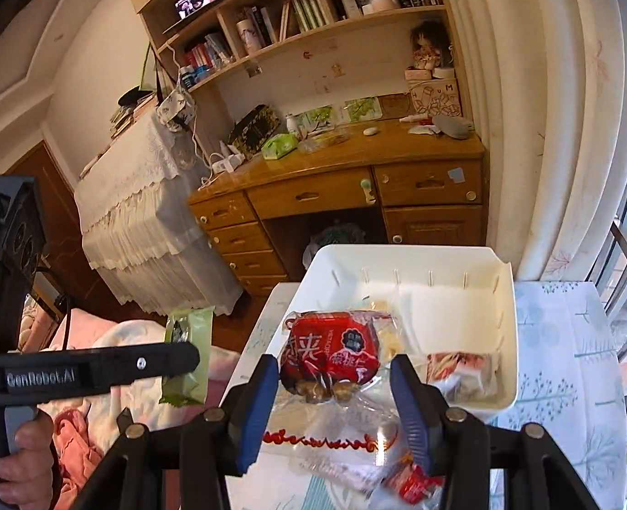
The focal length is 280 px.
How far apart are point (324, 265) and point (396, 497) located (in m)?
0.38

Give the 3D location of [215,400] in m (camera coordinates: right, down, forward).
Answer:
(-0.265, 0.372, 0.630)

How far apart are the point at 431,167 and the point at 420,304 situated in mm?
487

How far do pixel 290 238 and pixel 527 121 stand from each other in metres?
1.13

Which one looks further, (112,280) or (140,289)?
(112,280)

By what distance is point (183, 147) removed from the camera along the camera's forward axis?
119.6cm

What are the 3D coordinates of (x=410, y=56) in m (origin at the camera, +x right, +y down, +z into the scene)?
(0.383, -0.862, 0.917)

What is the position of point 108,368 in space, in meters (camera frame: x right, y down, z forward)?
(-0.089, 0.044, 0.087)

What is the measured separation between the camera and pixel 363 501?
235mm

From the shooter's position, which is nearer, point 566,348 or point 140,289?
point 566,348

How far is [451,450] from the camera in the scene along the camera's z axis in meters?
0.06

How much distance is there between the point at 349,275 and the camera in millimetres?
516

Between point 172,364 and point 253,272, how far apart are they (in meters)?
1.28

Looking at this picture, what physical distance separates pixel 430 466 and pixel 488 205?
883 millimetres

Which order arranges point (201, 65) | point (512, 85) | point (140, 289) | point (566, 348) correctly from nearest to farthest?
point (512, 85)
point (566, 348)
point (201, 65)
point (140, 289)

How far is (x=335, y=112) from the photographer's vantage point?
4.029 ft

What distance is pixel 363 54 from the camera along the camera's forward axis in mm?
982

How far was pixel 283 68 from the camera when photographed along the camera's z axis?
3.723ft

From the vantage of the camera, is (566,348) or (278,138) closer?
(566,348)

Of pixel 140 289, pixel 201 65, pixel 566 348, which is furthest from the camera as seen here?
pixel 140 289

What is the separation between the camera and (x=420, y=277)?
1.475 ft

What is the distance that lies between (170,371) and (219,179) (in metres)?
1.20

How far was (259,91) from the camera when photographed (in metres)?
1.25
